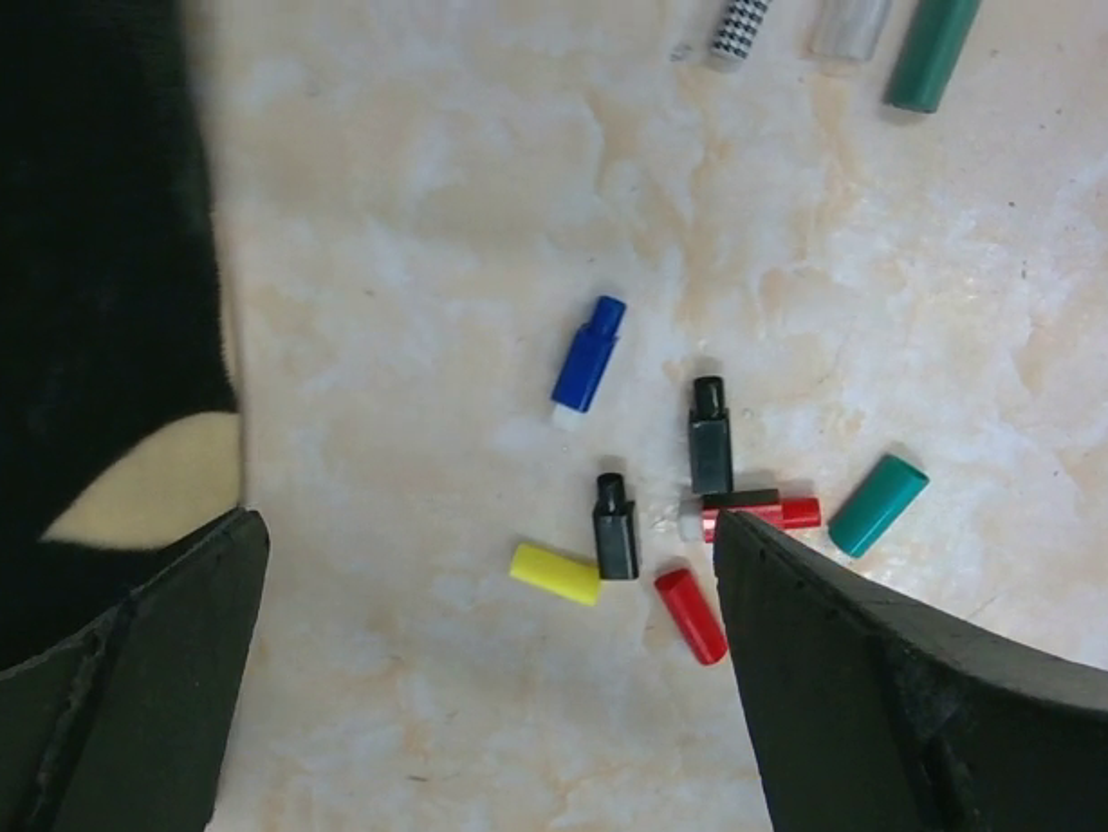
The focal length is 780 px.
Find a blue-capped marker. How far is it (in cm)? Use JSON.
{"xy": [594, 342], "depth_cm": 22.7}
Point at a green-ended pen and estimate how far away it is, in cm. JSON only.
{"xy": [933, 46], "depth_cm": 18.5}
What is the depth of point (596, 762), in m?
0.29
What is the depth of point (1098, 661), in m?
0.23
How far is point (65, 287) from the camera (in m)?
0.21
